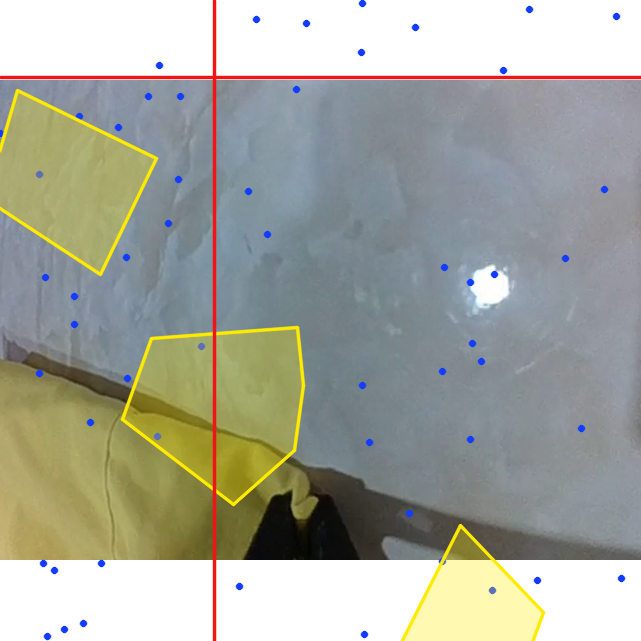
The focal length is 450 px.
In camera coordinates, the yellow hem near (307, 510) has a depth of nine centimetres.
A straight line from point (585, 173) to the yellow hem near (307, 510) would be eight centimetres long.
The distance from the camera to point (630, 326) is six centimetres.
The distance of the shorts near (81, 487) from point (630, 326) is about fifteen centimetres.
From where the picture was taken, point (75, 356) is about eighteen centimetres away.
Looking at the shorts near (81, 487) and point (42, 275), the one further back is point (42, 275).
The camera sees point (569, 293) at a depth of seven centimetres.
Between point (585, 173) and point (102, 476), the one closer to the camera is point (585, 173).
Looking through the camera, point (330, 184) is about nine centimetres away.
